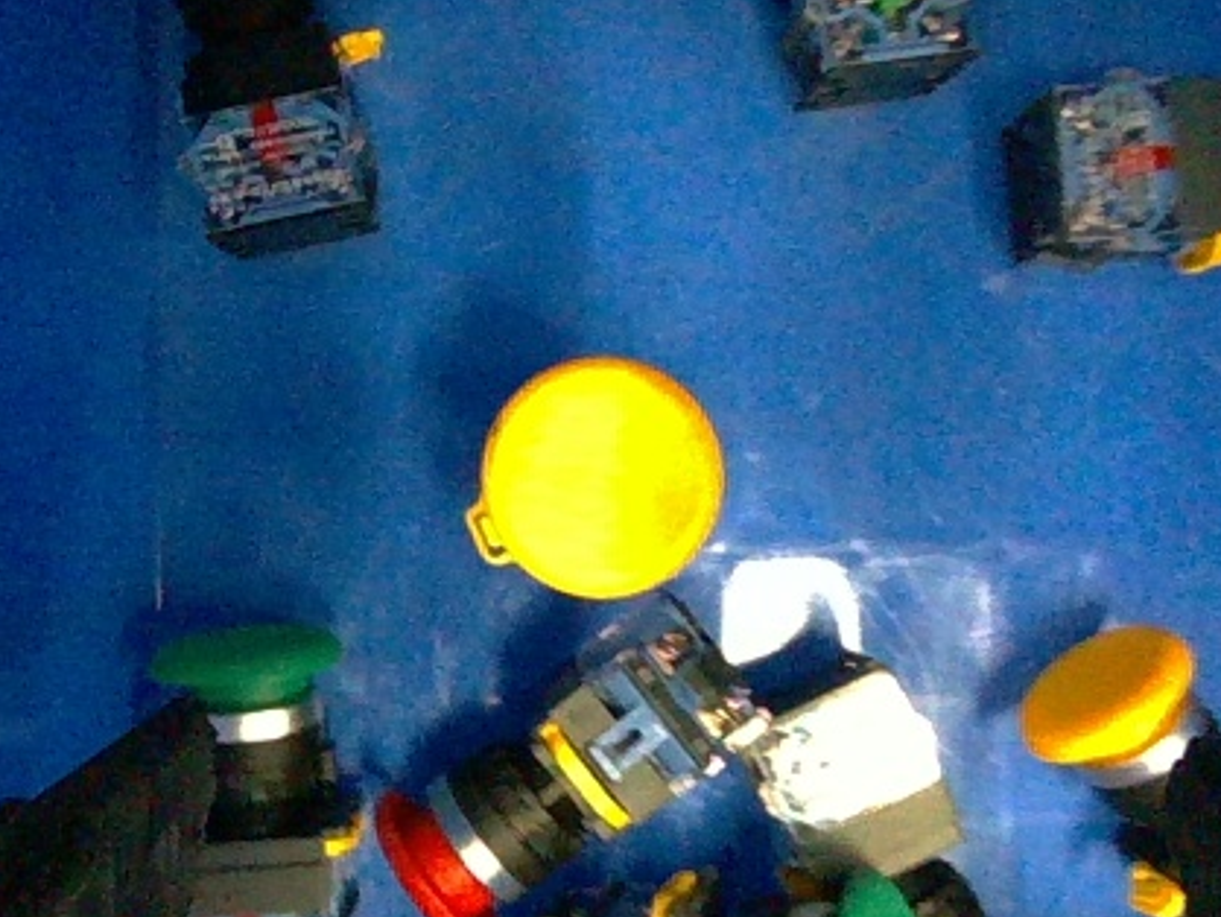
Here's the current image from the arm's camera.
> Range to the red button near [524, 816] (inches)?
8.7 in
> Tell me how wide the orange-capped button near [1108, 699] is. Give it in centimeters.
3.6 cm
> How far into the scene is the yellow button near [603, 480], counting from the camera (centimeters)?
18.1 cm
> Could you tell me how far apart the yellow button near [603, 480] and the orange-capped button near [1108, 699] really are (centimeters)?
12.0 cm
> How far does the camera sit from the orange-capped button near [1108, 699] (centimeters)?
22.9 cm
